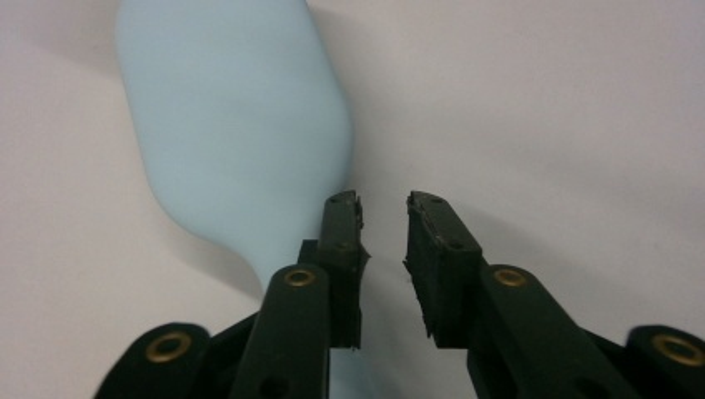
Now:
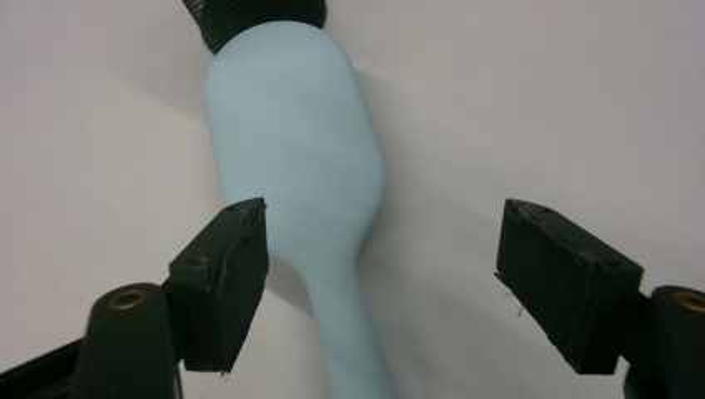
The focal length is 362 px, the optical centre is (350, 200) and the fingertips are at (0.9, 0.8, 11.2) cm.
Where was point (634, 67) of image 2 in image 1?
out of view
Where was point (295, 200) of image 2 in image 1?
[237, 167]
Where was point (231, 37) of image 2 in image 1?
out of view
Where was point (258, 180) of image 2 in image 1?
[190, 145]
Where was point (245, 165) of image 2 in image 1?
[172, 128]
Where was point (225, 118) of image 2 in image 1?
[143, 71]
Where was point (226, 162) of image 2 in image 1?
[149, 125]
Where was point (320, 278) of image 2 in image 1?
[271, 262]
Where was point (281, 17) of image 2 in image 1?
out of view
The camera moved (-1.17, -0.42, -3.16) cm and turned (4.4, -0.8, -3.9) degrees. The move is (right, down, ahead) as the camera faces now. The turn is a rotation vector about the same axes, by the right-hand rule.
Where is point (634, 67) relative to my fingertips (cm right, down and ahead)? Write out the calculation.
In image 1: out of view, so can't triangulate
Depth by eye ≈ 20.3 cm
Right of the camera ≈ 16.1 cm
Down from the camera ≈ -7.5 cm
Offset = (right, down, depth) - fingertips = (16.1, -7.5, 20.3) - (0.9, 0.8, 11.2) = (15.2, -8.3, 9.1) cm
Would the fingertips close on that exact spot? no
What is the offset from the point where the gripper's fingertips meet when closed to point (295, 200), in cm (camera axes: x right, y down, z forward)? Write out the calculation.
In image 1: (237, 167)
Lens distortion: small
Corrected for the turn = (237, 167) rotated by (-4.4, 0.8, 3.9) degrees = (245, 188)
Disparity in x = 245 - 295 = -50 px
Pixels from centre = 245 - 350 = -105 px
Depth = (focal length × move right - pixels from centre × move ahead) / disparity = (362 × (-1.17) - (-105) × (-3.16)) / (-50) = (-423.54 - 331.8) / (-50) = -755.34 / (-50) = 15.1 cm
Right of the camera = (x - centre x) × depth / focal length = (295 - 350) × 15.1 / 362 = -2.3 cm
Down from the camera = (y - centre y) × depth / focal length = (200 - 200) × 15.1 / 362 = 0.0 cm
Offset = (right, down, depth) - fingertips = (-2.3, 0.0, 15.1) - (0.9, 0.8, 11.2) = (-3.2, -0.8, 3.9) cm
Would the fingertips close on that exact spot? no
